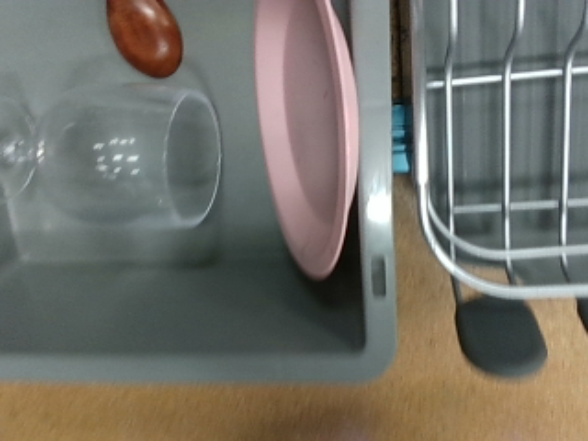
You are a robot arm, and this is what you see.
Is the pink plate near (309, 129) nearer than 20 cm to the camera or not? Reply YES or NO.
NO.

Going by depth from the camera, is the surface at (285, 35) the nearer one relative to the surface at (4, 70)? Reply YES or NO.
YES.

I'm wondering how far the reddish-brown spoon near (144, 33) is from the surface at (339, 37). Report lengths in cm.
17.7 cm.

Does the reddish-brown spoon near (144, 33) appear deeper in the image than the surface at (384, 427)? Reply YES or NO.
NO.

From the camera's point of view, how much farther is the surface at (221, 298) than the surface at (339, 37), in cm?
12.5 cm.

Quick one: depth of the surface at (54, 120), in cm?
32.2 cm.

